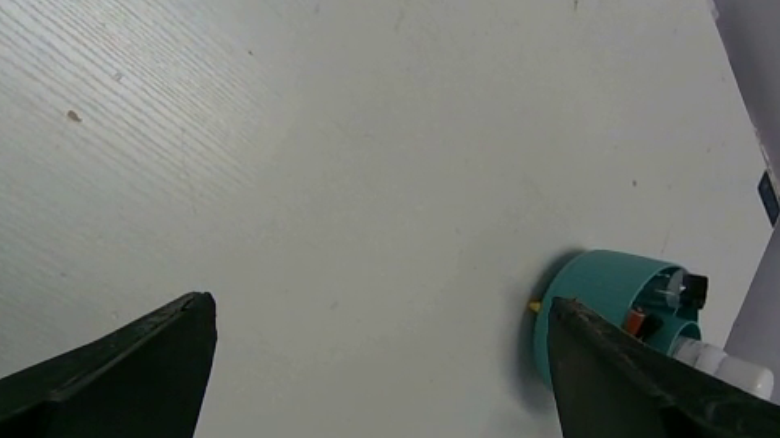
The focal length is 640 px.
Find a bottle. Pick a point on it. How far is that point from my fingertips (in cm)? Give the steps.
Where the fingertips would meet: at (378, 308), depth: about 14.9 cm
Bottle: at (678, 287), depth: about 54.0 cm
Ahead = object depth - fingertip depth = 54.0 - 14.9 = 39.1 cm
Right of the fingertips: about 24.1 cm
Down from the fingertips: about 2.7 cm
Total distance = sqrt(ahead^2 + right^2 + down^2) = sqrt(39.1^2 + 24.1^2 + 2.7^2) = 46.0 cm
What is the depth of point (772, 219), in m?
0.944
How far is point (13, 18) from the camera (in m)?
0.286
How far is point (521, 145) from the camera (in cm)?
52.9
